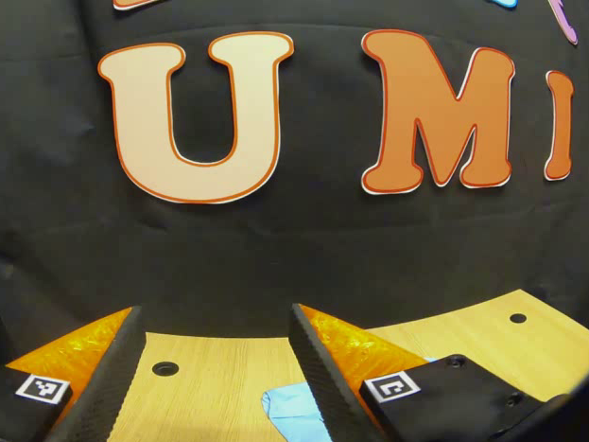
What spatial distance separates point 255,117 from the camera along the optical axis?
43.1 cm

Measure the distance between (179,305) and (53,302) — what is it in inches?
11.06

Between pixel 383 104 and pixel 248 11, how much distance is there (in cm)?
27.1

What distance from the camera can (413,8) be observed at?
36.0cm

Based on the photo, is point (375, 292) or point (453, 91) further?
point (375, 292)

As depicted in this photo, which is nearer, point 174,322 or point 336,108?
point 336,108

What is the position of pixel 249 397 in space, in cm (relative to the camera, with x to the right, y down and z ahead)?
(-5.4, 36.2, 45.4)

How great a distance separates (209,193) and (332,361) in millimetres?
422

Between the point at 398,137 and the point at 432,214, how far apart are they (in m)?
0.164

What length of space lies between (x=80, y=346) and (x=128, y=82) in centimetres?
49.1

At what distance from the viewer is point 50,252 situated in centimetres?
45.4

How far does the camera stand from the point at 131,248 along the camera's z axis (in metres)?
0.521

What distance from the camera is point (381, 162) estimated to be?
0.464 m

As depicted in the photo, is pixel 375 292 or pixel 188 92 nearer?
pixel 188 92

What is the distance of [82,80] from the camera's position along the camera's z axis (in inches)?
16.44

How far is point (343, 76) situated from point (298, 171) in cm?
18.5

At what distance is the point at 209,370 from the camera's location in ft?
1.741

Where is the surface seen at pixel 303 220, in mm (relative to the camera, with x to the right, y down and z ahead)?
(16, -1, 505)

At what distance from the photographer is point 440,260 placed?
0.538 metres

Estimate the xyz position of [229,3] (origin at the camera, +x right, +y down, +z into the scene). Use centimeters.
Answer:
(-8.0, -39.1, 35.8)

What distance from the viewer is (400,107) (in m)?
0.427
